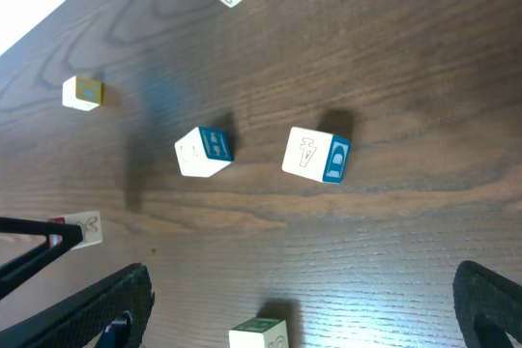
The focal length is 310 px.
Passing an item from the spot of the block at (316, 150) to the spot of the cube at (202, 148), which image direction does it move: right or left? left
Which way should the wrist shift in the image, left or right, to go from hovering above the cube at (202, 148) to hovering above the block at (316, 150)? right
